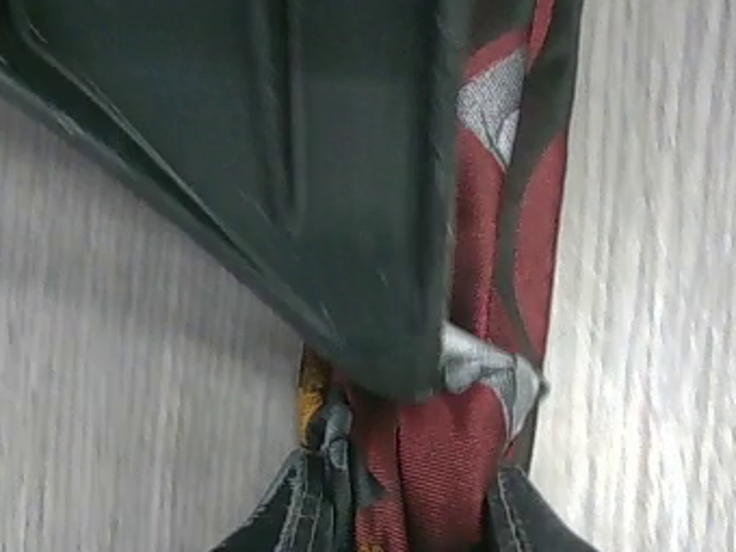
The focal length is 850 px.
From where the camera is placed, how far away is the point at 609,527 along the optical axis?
0.152 metres

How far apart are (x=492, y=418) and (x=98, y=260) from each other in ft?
0.268

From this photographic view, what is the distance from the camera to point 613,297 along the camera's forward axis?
159 millimetres

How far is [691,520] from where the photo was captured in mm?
151

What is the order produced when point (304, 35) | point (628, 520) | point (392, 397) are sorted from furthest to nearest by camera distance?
1. point (628, 520)
2. point (392, 397)
3. point (304, 35)

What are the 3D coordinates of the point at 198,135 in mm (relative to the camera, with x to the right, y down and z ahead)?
(-22, -18, 114)

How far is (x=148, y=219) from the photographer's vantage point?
6.51 inches

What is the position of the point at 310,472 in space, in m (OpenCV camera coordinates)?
(-0.009, 0.031, 0.130)

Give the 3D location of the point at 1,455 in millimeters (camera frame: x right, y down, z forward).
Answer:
(-68, 33, 159)

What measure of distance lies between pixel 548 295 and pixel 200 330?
0.213 ft

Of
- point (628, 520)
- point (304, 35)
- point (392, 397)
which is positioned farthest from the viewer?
point (628, 520)

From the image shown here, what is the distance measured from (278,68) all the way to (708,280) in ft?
0.312

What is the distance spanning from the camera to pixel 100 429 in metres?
0.159

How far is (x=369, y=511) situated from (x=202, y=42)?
2.74 inches

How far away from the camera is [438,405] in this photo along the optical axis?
0.419 feet

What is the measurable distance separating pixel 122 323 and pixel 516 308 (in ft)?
0.240

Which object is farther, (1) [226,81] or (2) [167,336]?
(2) [167,336]

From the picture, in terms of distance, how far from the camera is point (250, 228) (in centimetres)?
11.9

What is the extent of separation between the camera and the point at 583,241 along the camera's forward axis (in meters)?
0.161

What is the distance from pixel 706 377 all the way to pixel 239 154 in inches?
3.82

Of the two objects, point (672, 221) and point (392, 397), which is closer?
point (392, 397)

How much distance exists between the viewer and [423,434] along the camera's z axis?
0.126 meters
